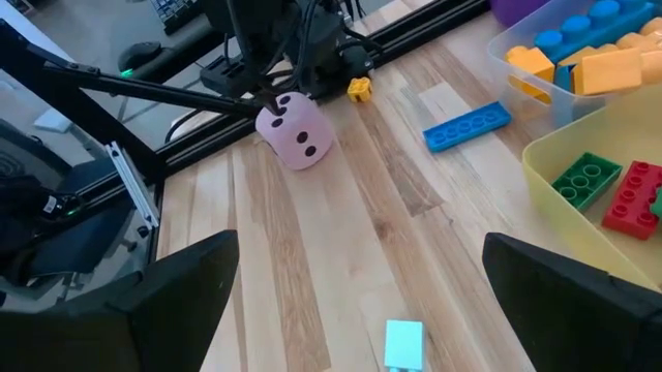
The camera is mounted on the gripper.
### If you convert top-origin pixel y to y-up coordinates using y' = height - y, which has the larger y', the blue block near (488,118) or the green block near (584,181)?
the blue block

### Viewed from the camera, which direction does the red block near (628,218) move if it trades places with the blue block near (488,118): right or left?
left

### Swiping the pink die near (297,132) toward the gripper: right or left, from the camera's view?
right

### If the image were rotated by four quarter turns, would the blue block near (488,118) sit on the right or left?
right

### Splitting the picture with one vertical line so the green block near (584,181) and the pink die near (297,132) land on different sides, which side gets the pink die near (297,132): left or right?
left

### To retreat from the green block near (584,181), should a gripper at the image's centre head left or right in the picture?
left

